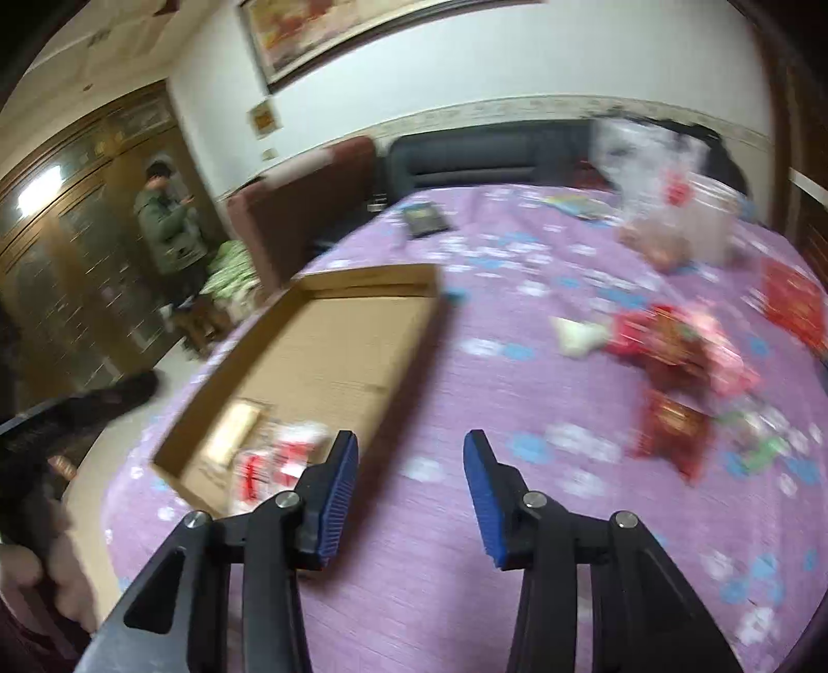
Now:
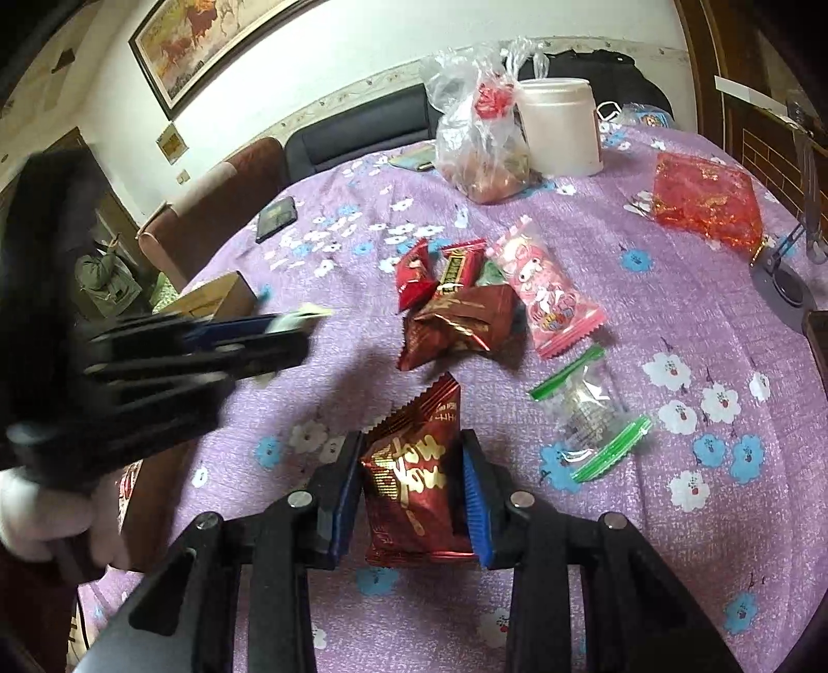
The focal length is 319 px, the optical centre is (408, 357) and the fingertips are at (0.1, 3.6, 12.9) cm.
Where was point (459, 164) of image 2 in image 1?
[643, 233]
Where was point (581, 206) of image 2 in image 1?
[722, 293]
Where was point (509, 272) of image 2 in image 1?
[709, 340]
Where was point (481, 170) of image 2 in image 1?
[660, 243]
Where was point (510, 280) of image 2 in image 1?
[709, 345]
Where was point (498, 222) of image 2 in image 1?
[680, 294]
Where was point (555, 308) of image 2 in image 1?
[737, 370]
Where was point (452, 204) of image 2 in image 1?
[635, 265]
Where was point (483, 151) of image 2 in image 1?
[664, 229]
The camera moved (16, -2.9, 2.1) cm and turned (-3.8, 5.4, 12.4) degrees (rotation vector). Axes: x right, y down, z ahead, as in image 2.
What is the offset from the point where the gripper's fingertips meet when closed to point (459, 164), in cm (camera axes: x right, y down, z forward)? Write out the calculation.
Match in image 1: (643, 233)
Lens distortion: too large to triangulate
Depth by eye ≈ 26.3 cm
Right of the camera ≈ 4.9 cm
Down from the camera ≈ -18.6 cm
From the fingertips = (right, down, depth) - fingertips = (4.9, -18.6, 26.3) - (0.1, 3.6, 12.9) = (4.8, -22.2, 13.4) cm
Would the fingertips close on that exact spot? no
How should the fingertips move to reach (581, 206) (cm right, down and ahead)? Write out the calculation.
Match in image 1: (722, 293)
Lens distortion: too large to triangulate
Depth by eye ≈ 22.1 cm
Right of the camera ≈ 14.8 cm
Down from the camera ≈ -13.0 cm
From the fingertips = (right, down, depth) - fingertips = (14.8, -13.0, 22.1) - (0.1, 3.6, 12.9) = (14.7, -16.6, 9.2) cm
Would the fingertips close on that exact spot? no
